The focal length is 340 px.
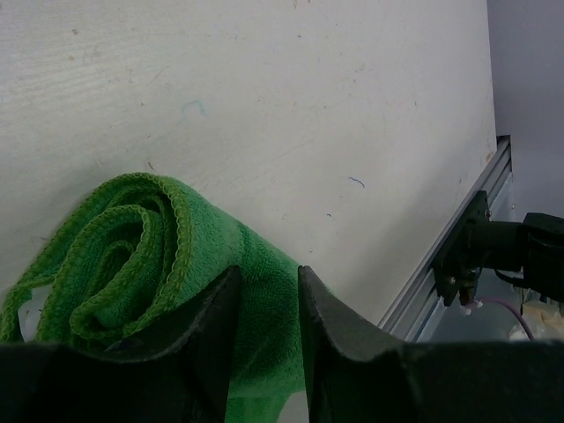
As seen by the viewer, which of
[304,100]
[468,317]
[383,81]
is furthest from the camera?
[468,317]

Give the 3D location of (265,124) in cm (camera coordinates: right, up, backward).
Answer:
(-1.3, 5.3, -20.2)

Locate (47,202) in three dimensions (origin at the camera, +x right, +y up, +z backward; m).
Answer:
(-0.089, 0.004, -0.125)

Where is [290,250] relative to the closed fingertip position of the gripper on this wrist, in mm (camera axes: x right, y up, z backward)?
(10, 1, -75)

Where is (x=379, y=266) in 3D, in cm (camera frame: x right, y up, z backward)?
(8.3, -4.7, -31.1)

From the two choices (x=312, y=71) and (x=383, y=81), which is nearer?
(x=312, y=71)

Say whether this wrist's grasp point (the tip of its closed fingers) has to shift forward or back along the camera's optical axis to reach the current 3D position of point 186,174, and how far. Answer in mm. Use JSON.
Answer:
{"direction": "forward", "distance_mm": 18}

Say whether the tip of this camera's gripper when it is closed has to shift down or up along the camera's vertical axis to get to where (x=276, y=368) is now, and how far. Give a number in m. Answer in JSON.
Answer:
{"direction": "down", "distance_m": 0.041}

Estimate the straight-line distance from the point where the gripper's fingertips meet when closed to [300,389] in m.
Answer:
0.06

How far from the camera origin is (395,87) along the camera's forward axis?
0.32 meters

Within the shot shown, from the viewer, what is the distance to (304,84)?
226 millimetres

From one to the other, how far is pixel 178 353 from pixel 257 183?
0.14 meters

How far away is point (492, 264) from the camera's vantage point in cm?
42.8

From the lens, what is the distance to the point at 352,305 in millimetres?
280

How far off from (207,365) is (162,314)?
3.2 cm

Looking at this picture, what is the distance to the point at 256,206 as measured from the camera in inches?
7.88

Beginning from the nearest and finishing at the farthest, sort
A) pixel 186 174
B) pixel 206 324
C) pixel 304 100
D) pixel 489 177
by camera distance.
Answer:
pixel 206 324 → pixel 186 174 → pixel 304 100 → pixel 489 177

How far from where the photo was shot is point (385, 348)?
67mm

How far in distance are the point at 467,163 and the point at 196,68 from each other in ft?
1.43

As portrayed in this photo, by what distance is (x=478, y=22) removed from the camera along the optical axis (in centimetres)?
49.2

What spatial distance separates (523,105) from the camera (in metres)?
0.59

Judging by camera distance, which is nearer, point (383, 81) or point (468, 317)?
point (383, 81)

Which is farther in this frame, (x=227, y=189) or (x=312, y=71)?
(x=312, y=71)

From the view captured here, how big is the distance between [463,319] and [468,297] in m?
0.04

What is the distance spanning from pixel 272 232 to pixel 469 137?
0.40m

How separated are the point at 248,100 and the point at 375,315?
22.2 cm

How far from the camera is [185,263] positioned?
11.1cm
